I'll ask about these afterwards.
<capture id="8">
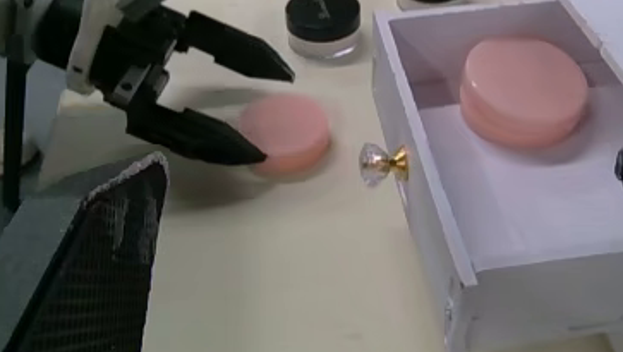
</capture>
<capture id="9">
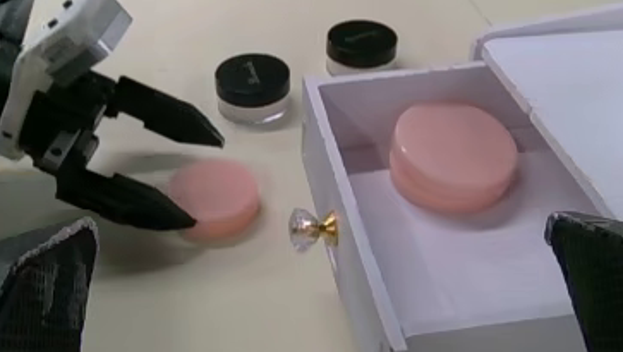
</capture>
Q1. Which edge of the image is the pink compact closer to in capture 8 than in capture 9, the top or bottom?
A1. top

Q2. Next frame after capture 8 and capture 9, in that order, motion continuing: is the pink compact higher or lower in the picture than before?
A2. lower

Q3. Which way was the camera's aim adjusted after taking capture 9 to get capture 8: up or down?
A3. down

